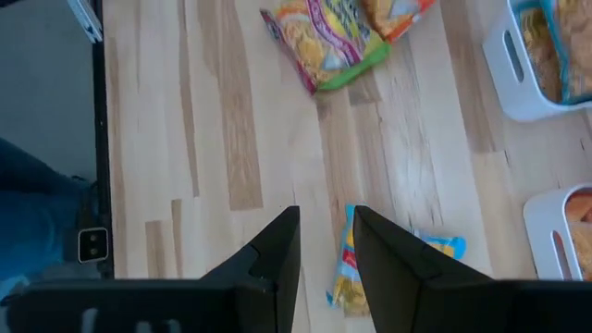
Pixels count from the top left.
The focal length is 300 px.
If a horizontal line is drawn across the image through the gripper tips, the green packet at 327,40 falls above it.
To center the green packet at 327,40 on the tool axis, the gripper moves 1.0in to the right and 2.9in up.
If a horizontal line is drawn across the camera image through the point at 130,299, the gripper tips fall above it.
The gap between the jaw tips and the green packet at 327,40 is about 12.3in.
